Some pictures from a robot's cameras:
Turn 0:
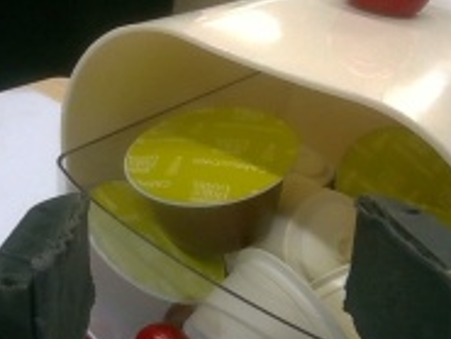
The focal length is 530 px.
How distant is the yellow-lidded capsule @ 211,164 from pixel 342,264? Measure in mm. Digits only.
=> 49
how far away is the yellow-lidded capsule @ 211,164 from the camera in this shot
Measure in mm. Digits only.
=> 159
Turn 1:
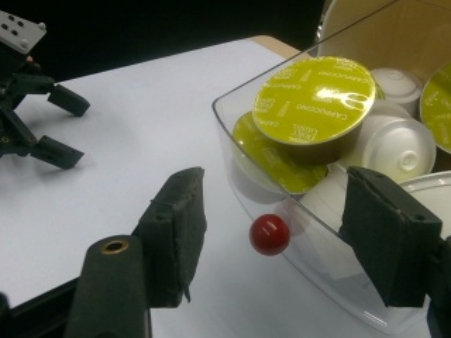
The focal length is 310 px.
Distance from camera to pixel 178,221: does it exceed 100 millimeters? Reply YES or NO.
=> NO
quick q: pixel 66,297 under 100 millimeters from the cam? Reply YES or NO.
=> YES
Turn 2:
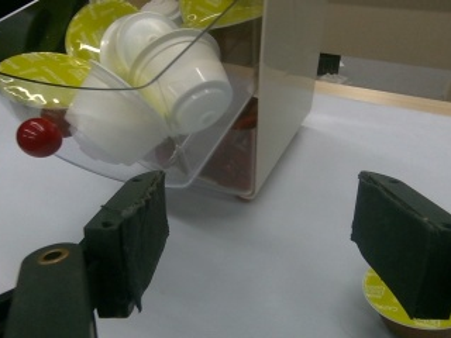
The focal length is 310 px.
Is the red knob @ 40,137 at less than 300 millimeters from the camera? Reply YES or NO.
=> YES
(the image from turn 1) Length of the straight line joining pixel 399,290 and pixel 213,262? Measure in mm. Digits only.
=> 190
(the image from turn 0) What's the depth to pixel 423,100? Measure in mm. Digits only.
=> 109
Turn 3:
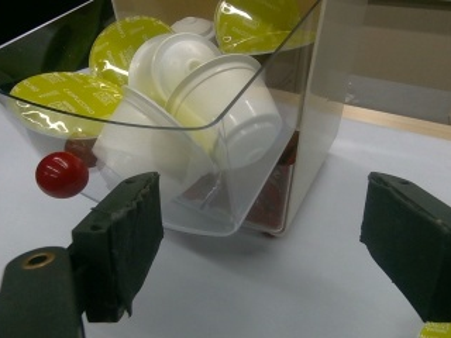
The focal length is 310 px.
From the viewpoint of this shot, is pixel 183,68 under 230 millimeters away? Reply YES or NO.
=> YES
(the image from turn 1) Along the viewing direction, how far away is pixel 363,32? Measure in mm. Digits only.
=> 195
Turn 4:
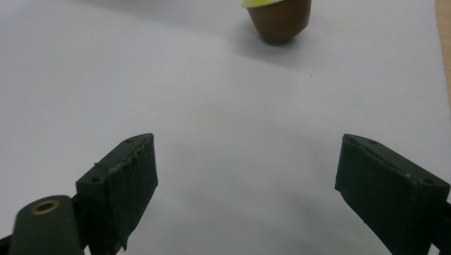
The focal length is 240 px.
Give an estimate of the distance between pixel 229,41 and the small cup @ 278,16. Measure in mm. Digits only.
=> 49
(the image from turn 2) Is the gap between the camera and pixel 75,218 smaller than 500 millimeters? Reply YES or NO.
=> YES
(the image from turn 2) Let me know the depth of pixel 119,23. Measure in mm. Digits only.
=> 172
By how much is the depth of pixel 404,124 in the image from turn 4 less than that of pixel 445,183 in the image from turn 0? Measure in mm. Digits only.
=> 62
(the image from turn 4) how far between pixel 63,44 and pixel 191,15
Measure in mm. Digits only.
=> 111
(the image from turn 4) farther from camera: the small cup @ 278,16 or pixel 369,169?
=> small cup @ 278,16
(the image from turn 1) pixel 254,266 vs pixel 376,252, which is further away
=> pixel 254,266
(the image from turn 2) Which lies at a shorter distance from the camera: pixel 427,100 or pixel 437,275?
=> pixel 437,275
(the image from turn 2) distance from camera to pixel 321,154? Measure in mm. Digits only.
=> 307
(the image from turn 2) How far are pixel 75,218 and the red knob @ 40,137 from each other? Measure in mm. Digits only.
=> 139
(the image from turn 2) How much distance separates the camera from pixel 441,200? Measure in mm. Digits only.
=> 252
